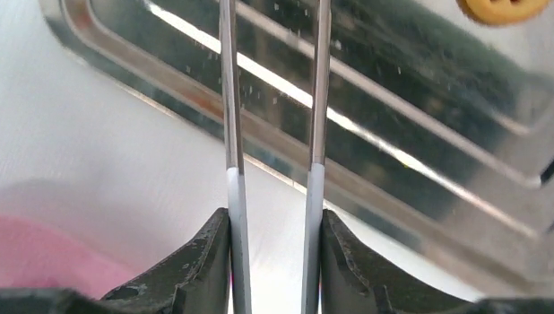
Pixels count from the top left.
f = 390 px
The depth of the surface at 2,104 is 225 mm.
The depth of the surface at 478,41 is 197 mm.
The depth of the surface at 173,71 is 211 mm.
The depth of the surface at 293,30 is 203 mm.
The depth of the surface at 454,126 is 208 mm.
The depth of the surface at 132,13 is 207 mm.
